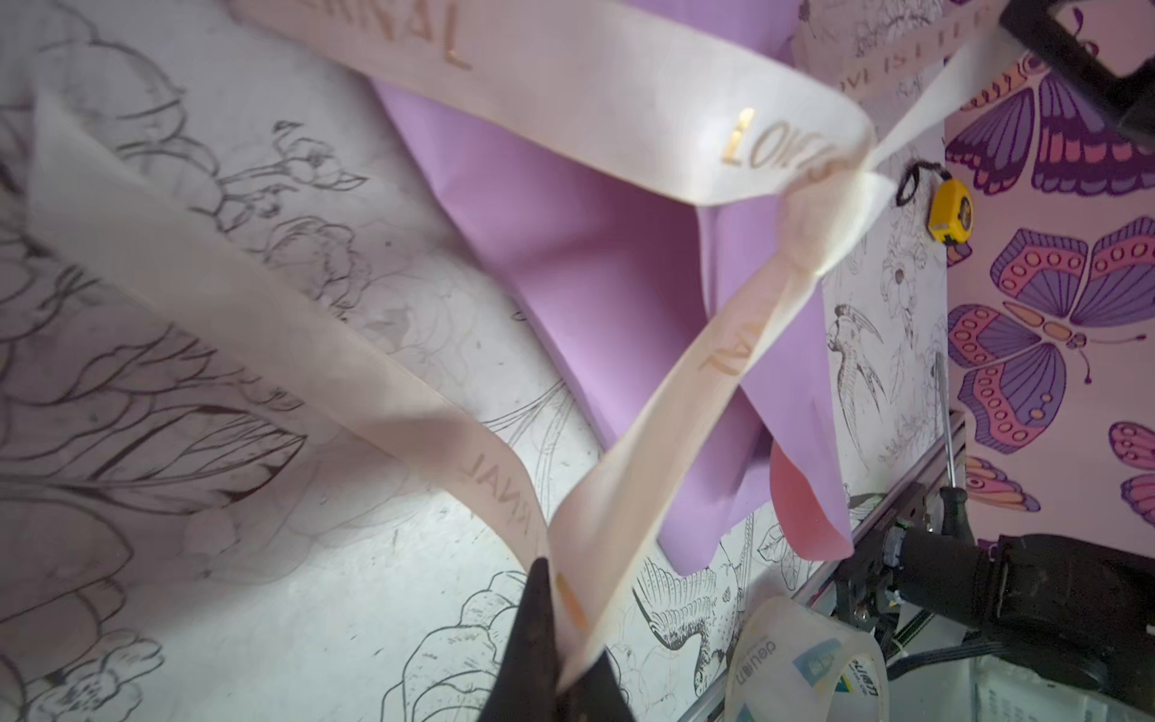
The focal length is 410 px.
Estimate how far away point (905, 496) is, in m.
0.42
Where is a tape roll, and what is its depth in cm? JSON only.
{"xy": [808, 668], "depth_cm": 23.2}
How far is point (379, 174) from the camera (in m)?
0.13
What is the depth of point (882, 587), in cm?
35.5
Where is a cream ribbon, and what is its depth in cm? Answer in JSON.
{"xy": [150, 249], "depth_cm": 10.0}
